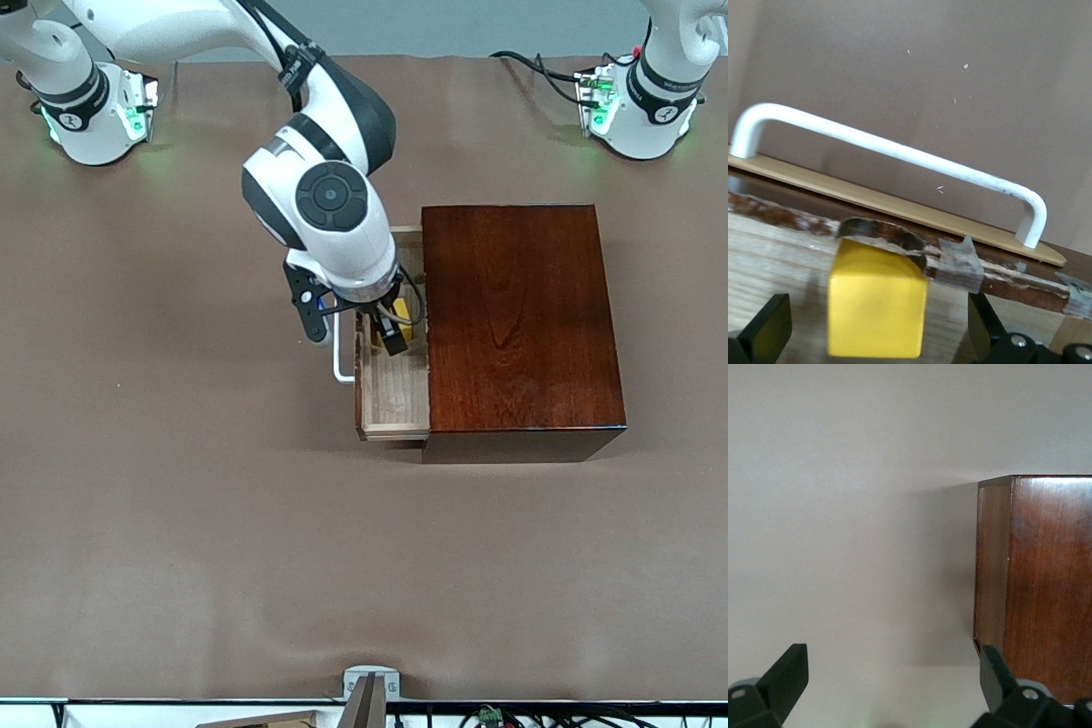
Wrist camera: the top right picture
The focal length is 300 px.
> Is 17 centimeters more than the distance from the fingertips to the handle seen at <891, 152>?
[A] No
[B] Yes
B
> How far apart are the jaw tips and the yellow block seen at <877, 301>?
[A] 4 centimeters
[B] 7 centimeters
A
